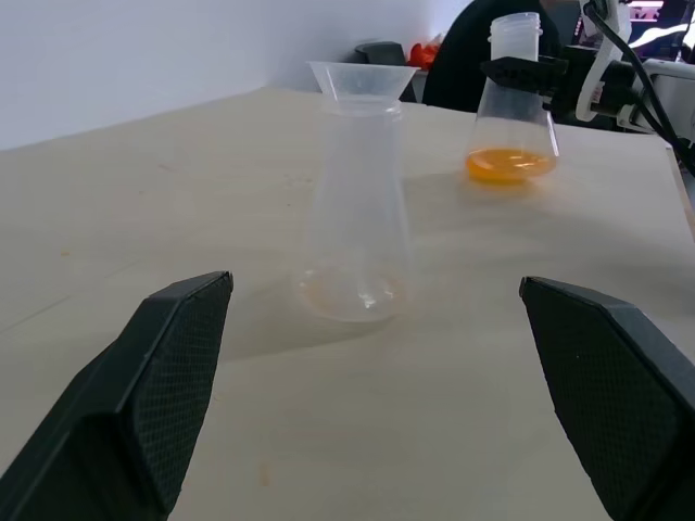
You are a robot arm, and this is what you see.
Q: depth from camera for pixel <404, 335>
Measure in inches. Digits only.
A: 9.7
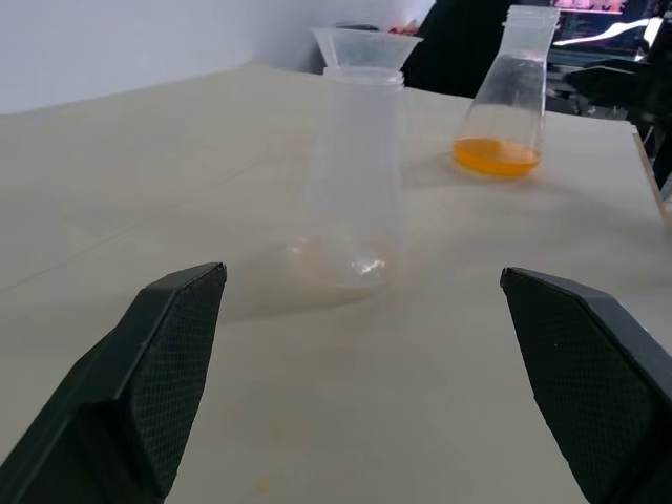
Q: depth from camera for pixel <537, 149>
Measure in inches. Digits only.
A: 16.4
